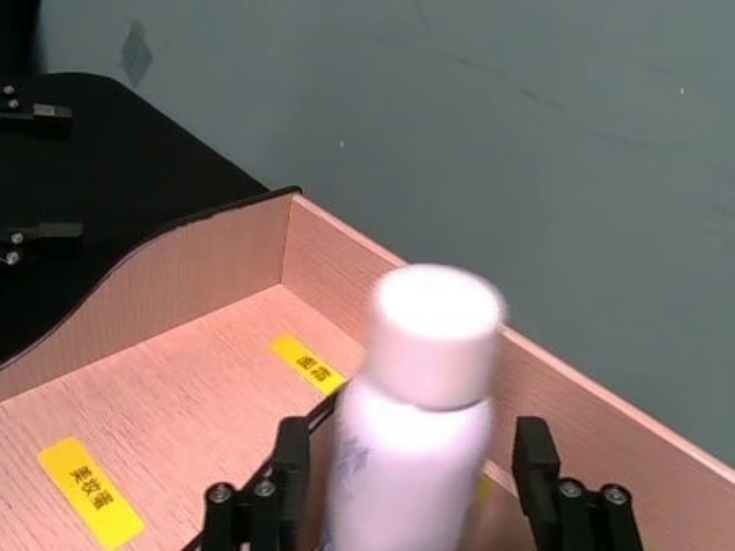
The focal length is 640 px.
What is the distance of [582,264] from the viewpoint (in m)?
0.408

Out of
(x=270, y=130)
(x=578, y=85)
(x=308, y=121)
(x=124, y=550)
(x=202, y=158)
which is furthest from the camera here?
(x=202, y=158)

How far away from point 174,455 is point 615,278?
27.9 centimetres

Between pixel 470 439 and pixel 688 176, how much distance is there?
258 mm

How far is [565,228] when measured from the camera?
0.408 metres

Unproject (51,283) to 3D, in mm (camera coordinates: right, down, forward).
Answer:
(-214, 5, 437)

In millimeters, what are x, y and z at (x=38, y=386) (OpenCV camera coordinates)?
(-130, 44, 258)

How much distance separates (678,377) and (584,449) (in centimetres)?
17.8

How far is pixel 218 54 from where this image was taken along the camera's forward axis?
0.609m

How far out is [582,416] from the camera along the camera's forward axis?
0.240 meters

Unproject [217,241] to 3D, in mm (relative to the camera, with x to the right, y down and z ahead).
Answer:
(-68, -16, 291)

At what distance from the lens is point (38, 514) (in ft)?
0.707

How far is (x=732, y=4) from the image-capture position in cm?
30.3

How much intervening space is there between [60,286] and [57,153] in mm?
206

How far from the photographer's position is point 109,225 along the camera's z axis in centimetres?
50.8

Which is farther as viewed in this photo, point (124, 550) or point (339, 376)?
point (339, 376)

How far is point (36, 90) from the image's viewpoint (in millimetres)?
686

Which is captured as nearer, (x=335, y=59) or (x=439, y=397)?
(x=439, y=397)

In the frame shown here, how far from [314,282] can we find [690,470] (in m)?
0.182

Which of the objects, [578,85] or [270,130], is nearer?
[578,85]

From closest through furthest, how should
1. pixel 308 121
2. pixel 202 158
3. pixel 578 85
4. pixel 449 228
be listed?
pixel 578 85
pixel 449 228
pixel 308 121
pixel 202 158

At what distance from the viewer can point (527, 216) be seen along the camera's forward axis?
42.4cm

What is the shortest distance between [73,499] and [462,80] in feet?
1.100
